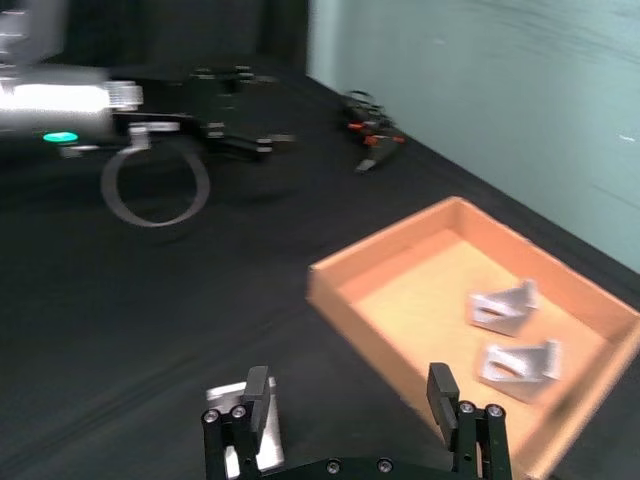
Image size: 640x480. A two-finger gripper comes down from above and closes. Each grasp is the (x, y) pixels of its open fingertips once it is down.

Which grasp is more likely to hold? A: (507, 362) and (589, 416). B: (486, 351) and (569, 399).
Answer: B

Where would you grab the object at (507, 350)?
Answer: [[531, 341], [535, 414]]

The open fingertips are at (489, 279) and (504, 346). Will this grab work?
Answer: Yes

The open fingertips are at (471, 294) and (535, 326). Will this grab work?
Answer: Yes

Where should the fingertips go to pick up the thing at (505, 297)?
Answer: [[502, 286], [518, 344]]

